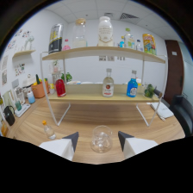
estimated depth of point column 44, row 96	26.6 inches
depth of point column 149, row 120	13.7 inches
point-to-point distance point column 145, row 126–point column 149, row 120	2.7 inches
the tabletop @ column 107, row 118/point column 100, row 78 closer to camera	the tabletop @ column 107, row 118
